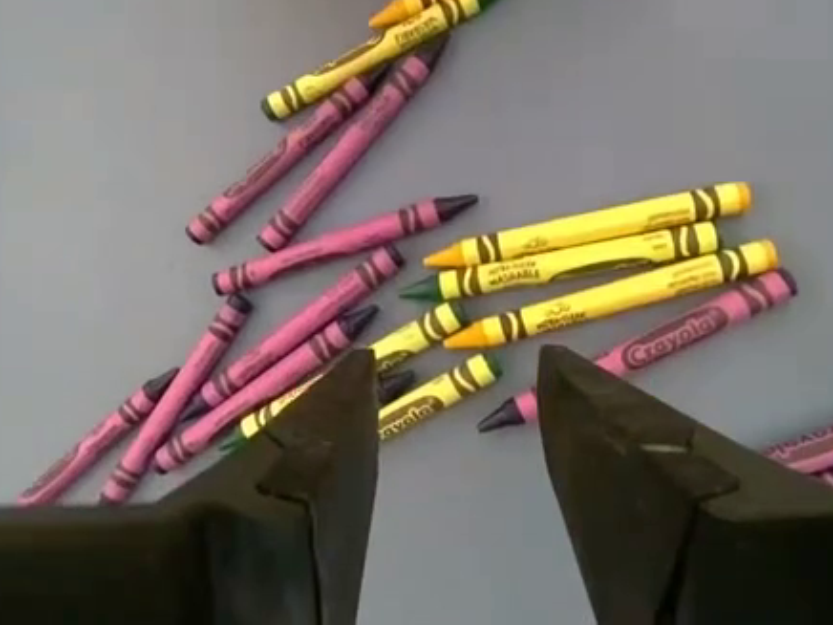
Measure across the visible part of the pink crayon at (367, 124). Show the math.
Physical size: about 9.0 cm
Opposite edges: (265, 247), (440, 37)
Size in pixels = sqrt((440 - 265)^2 + (247 - 37)^2) = 273 px
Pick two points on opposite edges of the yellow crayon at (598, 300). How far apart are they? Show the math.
Physical size: about 9.2 cm
Opposite edges: (446, 343), (776, 252)
Size in pixels = sqrt((776 - 446)^2 + (343 - 252)^2) = 342 px
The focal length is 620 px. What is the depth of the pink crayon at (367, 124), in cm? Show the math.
Distance = focal length * physical size / size in pixels = 620 * 9.0 / 273 = 20.4 cm
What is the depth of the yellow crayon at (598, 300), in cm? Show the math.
Distance = focal length * physical size / size in pixels = 620 * 9.2 / 342 = 16.7 cm
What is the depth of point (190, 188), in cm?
22.6
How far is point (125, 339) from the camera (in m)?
0.223
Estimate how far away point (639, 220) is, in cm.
17.3
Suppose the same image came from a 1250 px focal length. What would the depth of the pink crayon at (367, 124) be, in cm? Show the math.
Distance = focal length * physical size / size in pixels = 1250 * 9.0 / 273 = 41.2 cm
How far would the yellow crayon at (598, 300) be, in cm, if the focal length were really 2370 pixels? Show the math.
Distance = focal length * physical size / size in pixels = 2370 * 9.2 / 342 = 63.8 cm
